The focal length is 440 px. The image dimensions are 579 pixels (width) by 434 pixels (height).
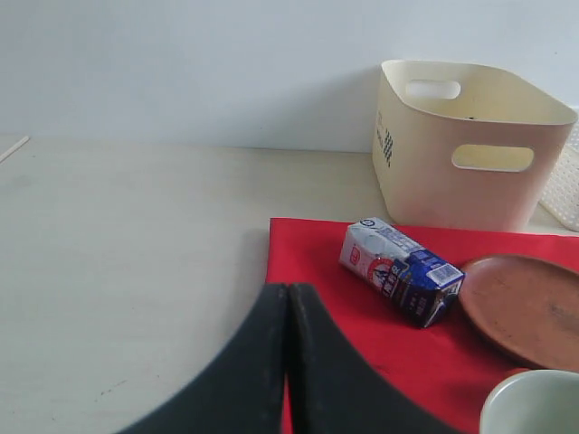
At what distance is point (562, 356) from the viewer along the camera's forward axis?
34.0 centimetres

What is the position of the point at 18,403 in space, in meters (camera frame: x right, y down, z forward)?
(-0.188, 0.144, 0.313)

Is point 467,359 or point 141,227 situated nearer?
point 467,359

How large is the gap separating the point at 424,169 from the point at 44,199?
0.447 m

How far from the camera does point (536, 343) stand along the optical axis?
0.351 meters

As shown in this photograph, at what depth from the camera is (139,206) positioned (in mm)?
541

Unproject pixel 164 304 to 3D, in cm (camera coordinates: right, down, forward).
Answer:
(-11.1, 9.7, 40.2)

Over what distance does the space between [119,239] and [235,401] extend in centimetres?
45.4

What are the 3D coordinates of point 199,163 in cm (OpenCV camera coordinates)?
(-12.9, -5.0, 65.1)

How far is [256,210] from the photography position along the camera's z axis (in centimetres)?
55.0

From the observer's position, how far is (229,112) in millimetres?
671

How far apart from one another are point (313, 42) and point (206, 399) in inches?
23.72

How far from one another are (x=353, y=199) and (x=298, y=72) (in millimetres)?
202

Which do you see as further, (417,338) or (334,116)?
(334,116)

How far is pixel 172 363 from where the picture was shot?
349mm

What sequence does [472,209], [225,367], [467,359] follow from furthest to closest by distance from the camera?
1. [472,209]
2. [467,359]
3. [225,367]

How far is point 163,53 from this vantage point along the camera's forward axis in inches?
24.60

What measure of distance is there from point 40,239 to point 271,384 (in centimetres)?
48.1

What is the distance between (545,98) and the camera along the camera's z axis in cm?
52.6

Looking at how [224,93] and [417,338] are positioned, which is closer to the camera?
[417,338]

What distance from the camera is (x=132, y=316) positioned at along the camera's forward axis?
38.9cm

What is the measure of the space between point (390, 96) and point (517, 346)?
30.2cm

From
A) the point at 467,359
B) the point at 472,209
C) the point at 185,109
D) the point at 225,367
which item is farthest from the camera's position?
the point at 185,109
